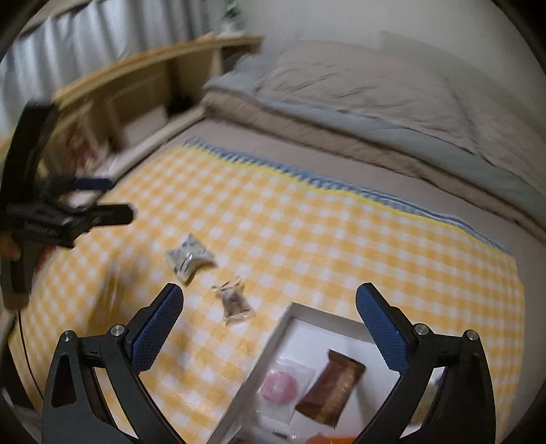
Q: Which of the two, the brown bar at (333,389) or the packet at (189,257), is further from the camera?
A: The packet
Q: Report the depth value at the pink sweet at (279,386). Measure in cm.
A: About 17.7 centimetres
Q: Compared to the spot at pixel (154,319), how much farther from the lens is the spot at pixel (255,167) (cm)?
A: About 34.4 centimetres
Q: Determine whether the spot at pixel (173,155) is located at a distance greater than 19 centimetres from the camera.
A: Yes
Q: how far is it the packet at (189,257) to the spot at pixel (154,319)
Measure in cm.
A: About 20.2 centimetres
